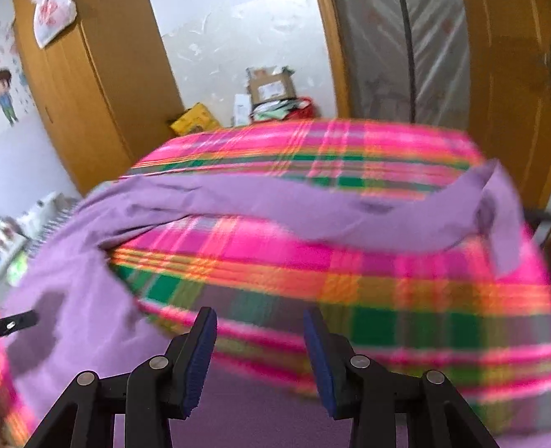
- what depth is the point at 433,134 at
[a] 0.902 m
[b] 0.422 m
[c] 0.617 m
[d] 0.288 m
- b
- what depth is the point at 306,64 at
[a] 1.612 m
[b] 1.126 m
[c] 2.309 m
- b
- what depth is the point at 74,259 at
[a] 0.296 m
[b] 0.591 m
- a
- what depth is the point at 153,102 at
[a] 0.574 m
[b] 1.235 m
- b
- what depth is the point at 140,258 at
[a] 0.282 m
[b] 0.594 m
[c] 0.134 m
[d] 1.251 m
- a
